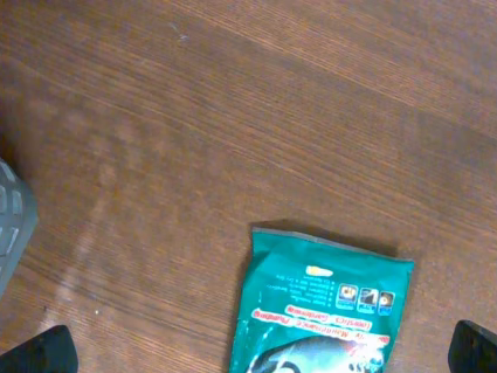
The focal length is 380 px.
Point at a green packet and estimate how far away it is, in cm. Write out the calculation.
Location: (325, 288)
Edges: (237, 322), (390, 352)
Span in pixels = √((390 − 237)² + (352 − 322)²) = 156 px
Actual span ≈ 12.9 cm
Depth = focal length × actual span / span in pixels = 380 × 12.9 / 156 = 31.4 cm
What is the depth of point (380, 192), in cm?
34.7
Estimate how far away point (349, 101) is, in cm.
35.3
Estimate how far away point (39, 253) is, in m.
0.327
